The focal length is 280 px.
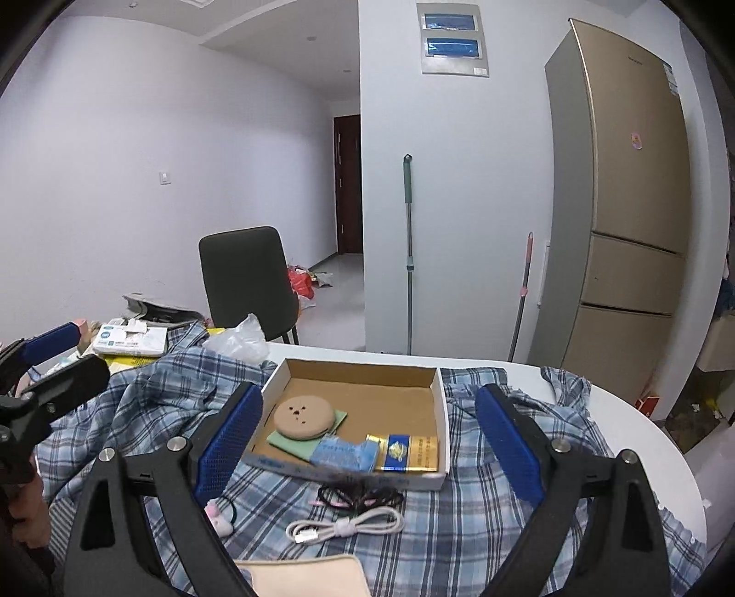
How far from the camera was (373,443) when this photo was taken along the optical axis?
27.6 cm

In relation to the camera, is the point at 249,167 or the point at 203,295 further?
the point at 249,167

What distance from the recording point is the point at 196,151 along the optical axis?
1.553 m

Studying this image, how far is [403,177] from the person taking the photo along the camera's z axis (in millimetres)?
1256

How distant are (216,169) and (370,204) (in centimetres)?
138.9

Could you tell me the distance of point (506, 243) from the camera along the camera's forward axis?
1227mm

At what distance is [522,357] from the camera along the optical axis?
1.413 metres

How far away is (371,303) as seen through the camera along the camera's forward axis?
61.41 inches

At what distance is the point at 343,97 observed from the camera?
325.4 cm

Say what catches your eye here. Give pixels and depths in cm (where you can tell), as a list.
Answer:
- blue tissue packet (342, 452): 27.2 cm
- shallow cardboard box (440, 413): 33.9 cm
- blue plaid shirt (459, 519): 22.1 cm
- coiled white cable (345, 525)
- gold-and-blue packet (407, 452): 29.1 cm
- green cloth (337, 418): 36.2 cm

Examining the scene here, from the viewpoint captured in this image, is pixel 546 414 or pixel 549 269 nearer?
pixel 546 414

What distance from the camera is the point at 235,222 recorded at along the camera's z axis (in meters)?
2.143

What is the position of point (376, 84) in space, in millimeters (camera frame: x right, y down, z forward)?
(51, -1112, 1092)

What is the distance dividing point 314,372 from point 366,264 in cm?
109.8

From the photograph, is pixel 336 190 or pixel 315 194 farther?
pixel 336 190

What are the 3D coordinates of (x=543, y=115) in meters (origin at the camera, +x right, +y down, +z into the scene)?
(0.842, -0.913, 0.910)

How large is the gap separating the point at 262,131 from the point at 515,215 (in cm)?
236.1

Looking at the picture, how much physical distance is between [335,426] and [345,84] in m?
3.861
